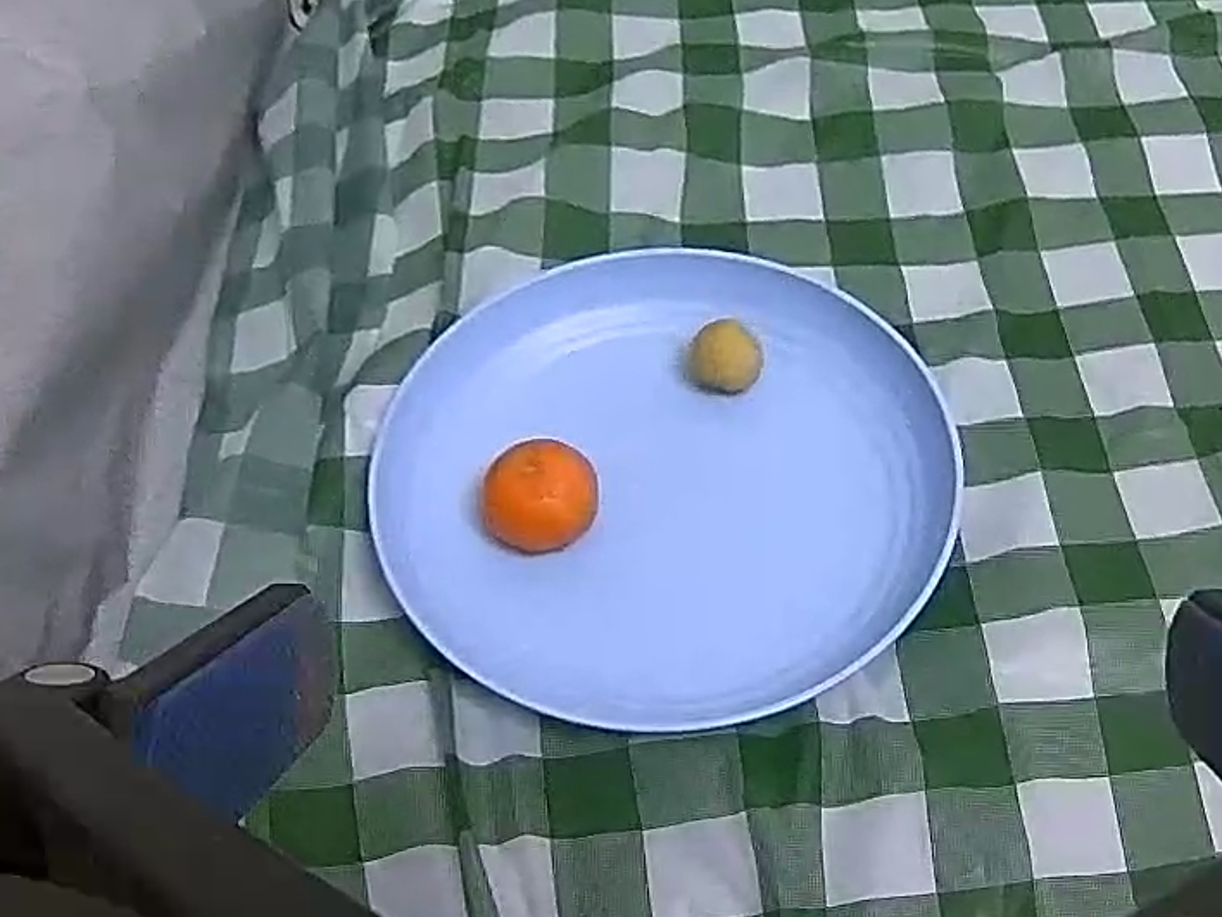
### Standing equally far from each, which of the orange fruit near [539, 496] or the light blue plate near [770, 536] would call for the longer focal length to fill the shot?
The orange fruit

### Is it a mistake to think the orange fruit near [539, 496] is larger in real life than the light blue plate near [770, 536]?
Yes

